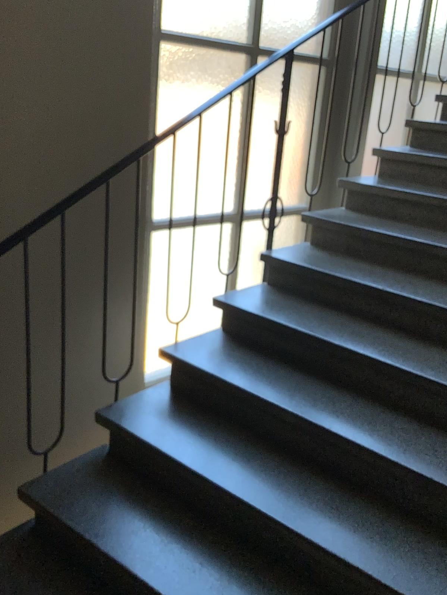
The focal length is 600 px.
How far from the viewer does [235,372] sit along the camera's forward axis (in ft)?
7.71

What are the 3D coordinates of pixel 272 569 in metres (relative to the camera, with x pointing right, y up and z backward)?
(0.14, -0.79, -1.80)

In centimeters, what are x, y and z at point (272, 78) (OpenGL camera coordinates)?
(27, 119, -322)

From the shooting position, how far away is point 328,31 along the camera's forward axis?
2815mm

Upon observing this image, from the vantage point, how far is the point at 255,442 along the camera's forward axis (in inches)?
84.6

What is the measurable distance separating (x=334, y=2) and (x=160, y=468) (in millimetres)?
2724

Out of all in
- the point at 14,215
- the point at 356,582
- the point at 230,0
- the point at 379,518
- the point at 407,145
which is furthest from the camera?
the point at 407,145

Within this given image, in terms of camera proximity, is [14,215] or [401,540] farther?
[14,215]

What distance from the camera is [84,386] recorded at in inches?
103

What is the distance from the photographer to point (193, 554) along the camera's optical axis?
183 centimetres

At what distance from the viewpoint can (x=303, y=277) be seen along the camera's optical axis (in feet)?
8.92

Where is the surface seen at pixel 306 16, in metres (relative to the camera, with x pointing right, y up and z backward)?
(0.46, 1.57, -3.29)

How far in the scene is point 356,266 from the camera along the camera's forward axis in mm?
2743

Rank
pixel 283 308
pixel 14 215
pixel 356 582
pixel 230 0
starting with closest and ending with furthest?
pixel 356 582, pixel 14 215, pixel 283 308, pixel 230 0

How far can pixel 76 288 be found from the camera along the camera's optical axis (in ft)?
8.05

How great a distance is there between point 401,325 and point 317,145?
1664 mm

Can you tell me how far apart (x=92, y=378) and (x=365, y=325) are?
3.88 ft

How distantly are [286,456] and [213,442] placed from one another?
0.26 meters

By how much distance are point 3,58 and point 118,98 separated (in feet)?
1.55

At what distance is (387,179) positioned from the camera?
335 centimetres

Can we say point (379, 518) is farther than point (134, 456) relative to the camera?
No

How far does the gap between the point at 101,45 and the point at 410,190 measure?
167cm

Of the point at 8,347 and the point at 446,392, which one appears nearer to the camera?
the point at 446,392
